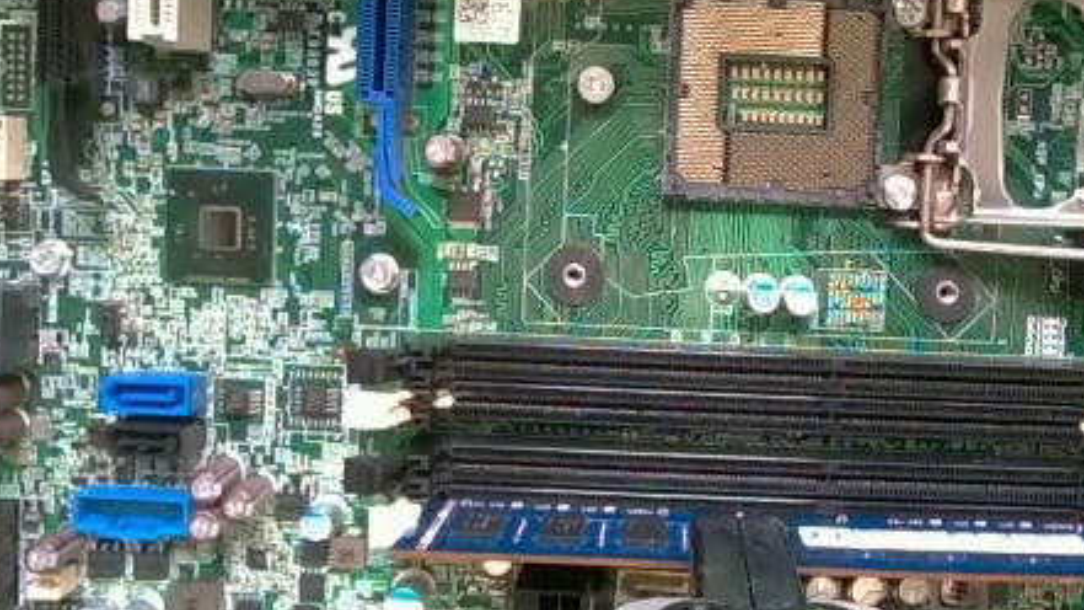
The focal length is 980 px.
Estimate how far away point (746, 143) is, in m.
0.193
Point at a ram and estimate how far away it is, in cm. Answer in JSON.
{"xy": [544, 527], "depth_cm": 18.5}
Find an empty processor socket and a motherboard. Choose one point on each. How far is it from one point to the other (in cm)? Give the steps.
Empty processor socket: at (773, 92), depth ≈ 19.3 cm
Motherboard: at (593, 215), depth ≈ 19.5 cm
Gap in the image plane ≈ 4.3 cm
Depth gap = 19.5 - 19.3 = 0.2 cm
Straight-line distance = √(gap in the image plane² + depth gap²) = √(4.3² + 0.2²) = 4.3 cm
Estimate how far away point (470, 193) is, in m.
0.194
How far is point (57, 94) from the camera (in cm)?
18.0
